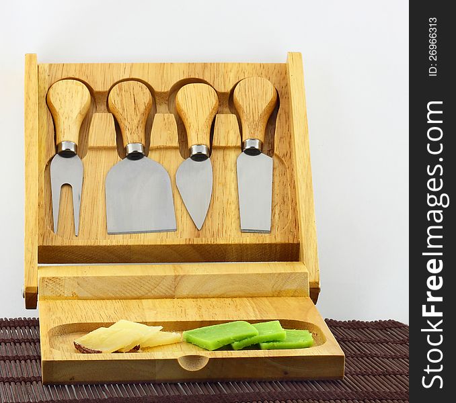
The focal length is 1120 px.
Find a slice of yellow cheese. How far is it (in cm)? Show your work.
Position in the image: (107, 340)
Opposite edges: (74, 344), (141, 336)
Size in the image = √((141 − 74)² + (344 − 336)²) = 67 px
True size ≈ 4.2 cm
Depth = focal length × true size ÷ size in the image = 1120 × 4.2 ÷ 67 = 70.2 cm
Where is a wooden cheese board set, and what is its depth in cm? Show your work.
Position in the image: (171, 217)
Opposite edges: (104, 64), (241, 378)
Size in the image = √((241 − 104)² + (378 − 64)²) = 343 px
True size ≈ 25.6 cm
Depth = focal length × true size ÷ size in the image = 1120 × 25.6 ÷ 343 = 83.6 cm
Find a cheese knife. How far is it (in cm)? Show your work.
Position in the image: (66, 142)
Opposite edges: (68, 80), (76, 236)
Size in the image = √((76 − 68)² + (236 − 80)²) = 156 px
True size ≈ 11.8 cm
Depth = focal length × true size ÷ size in the image = 1120 × 11.8 ÷ 156 = 84.7 cm
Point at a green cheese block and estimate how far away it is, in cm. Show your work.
Position in the image: (219, 334)
Opposite edges: (183, 339), (257, 330)
Size in the image = √((257 − 183)² + (339 − 330)²) = 75 px
True size ≈ 4.7 cm
Depth = focal length × true size ÷ size in the image = 1120 × 4.7 ÷ 75 = 70.2 cm
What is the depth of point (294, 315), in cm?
75.7
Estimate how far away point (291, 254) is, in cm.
83.7
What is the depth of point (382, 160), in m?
0.918
